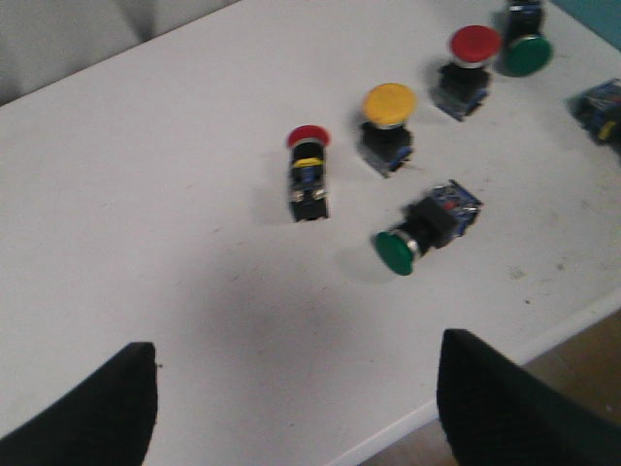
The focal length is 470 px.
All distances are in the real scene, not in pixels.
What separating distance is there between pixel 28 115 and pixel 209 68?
0.618 ft

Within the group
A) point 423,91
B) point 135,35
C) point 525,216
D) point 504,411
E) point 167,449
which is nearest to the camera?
point 504,411

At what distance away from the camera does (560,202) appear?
1.237 feet

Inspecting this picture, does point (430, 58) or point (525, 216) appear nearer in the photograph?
point (525, 216)

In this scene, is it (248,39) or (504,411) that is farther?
(248,39)

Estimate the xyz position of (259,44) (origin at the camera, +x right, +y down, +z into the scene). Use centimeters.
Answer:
(-5.4, -17.5, 49.9)

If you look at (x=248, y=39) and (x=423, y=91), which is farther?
(x=248, y=39)

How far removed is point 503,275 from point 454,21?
26.3 cm

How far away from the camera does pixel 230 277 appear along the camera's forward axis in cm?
38.1

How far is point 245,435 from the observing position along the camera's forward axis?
0.33 metres

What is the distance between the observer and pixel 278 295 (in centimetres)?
37.0

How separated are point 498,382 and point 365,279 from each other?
0.29 metres

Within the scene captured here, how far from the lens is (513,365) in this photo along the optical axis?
8.7 cm

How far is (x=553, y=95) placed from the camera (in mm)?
421

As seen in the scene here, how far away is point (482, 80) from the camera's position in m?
0.41

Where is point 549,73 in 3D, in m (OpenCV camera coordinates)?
(0.214, -0.124, 0.432)

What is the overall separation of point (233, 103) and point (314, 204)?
158 mm

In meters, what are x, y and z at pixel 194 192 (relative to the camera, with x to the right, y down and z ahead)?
(-0.104, -0.017, 0.422)

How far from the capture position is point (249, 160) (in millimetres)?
434

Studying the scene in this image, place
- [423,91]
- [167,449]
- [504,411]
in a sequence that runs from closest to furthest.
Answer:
[504,411] < [167,449] < [423,91]

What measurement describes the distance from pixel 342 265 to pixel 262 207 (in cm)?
8.8

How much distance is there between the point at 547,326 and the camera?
338 mm

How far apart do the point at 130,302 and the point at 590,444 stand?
0.37 metres
